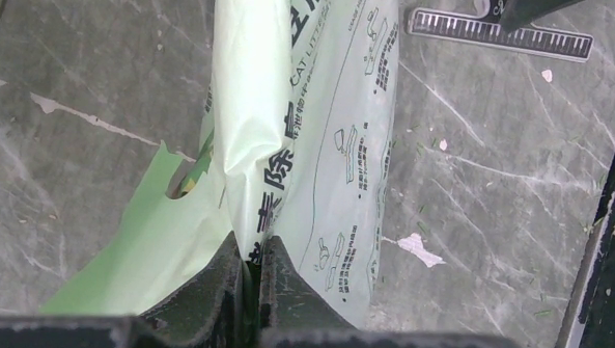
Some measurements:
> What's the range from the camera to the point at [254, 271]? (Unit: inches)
4.4 inches
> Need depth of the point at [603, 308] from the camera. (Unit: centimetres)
35.3 centimetres
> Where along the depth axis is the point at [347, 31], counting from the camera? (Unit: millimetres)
158 millimetres
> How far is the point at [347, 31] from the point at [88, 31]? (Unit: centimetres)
25.0 centimetres
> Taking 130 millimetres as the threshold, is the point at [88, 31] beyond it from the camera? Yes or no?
yes
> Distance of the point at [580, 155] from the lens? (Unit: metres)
0.368 metres
